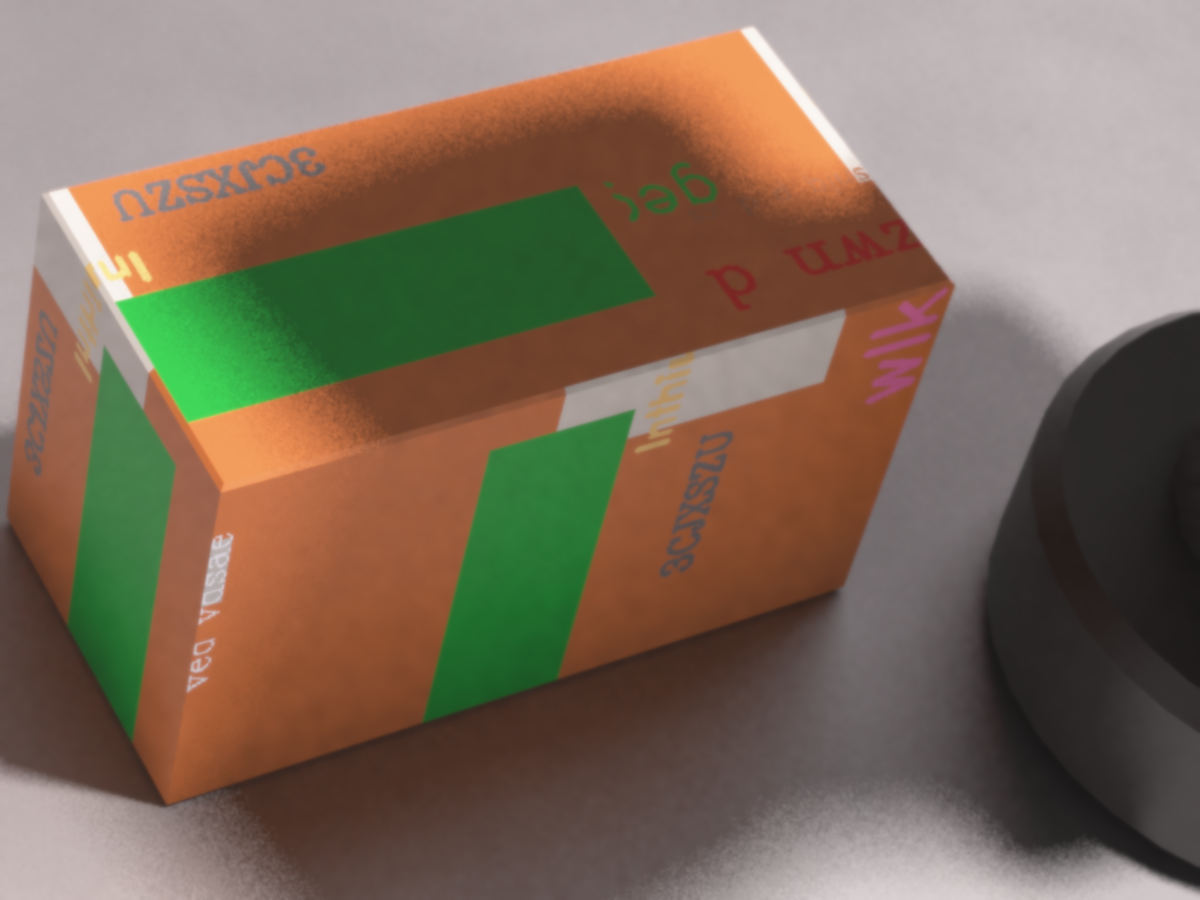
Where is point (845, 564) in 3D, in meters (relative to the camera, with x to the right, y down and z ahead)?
(0.040, 0.019, 0.600)

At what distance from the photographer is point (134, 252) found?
52.4cm

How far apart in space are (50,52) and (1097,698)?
0.23 m

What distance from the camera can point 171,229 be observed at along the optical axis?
0.53 meters

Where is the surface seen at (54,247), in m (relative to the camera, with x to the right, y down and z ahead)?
(-0.079, -0.029, 0.530)

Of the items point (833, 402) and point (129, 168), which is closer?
point (833, 402)

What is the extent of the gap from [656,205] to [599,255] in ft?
0.05

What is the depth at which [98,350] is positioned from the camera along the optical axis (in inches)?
20.68

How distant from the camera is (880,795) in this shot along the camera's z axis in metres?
0.58

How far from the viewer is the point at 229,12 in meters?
0.67

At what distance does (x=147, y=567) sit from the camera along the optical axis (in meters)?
0.53

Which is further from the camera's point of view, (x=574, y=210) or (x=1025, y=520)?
(x=1025, y=520)

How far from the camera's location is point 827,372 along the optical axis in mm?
553

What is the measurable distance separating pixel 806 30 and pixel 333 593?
8.42 inches

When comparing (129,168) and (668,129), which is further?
(129,168)

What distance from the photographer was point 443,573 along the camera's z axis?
54.1 cm

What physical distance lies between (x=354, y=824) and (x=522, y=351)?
3.19 inches

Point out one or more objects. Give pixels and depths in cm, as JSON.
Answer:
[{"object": "box", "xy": [458, 400], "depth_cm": 51.7}]
